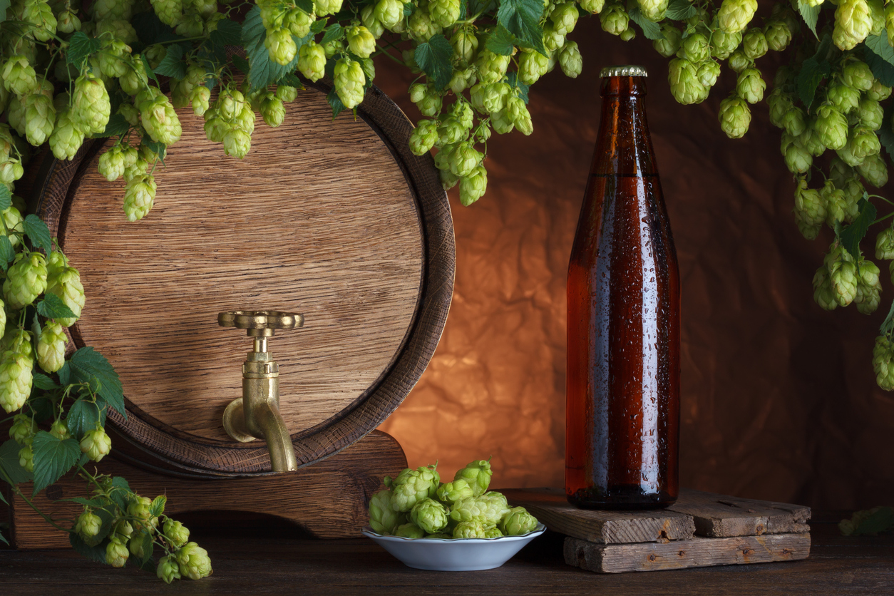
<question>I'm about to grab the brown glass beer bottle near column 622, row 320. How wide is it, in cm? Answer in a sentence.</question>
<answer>For the brown glass beer bottle near column 622, row 320, the width is 6.7 centimeters.</answer>
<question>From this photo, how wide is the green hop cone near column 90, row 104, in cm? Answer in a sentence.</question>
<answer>The breadth of the green hop cone near column 90, row 104 is about 2.0 centimeters.</answer>
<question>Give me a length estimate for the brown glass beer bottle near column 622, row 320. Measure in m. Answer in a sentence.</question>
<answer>In the real world, the longest dimension of the brown glass beer bottle near column 622, row 320 is about 0.275 meters.</answer>
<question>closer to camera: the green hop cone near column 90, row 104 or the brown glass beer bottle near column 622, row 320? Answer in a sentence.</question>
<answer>Of the green hop cone near column 90, row 104 and the brown glass beer bottle near column 622, row 320, the one in front from the camera's view is the green hop cone.</answer>
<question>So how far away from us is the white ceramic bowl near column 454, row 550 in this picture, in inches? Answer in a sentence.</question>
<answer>Looking through the camera, the white ceramic bowl near column 454, row 550 is about 30.9 inches away.</answer>
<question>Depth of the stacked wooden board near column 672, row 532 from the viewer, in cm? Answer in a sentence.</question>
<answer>From where the picture was taken, the stacked wooden board near column 672, row 532 is about 80.8 centimeters away.</answer>
